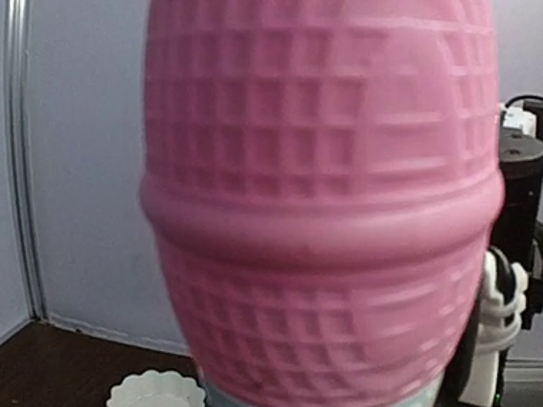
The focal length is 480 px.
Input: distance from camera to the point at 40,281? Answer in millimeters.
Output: Approximately 907 mm
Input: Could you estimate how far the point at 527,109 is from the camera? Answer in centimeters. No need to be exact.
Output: Approximately 40 cm
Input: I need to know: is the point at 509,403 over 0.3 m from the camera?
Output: Yep
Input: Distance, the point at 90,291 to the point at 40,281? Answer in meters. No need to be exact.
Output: Approximately 0.12 m
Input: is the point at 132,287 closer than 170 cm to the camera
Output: Yep
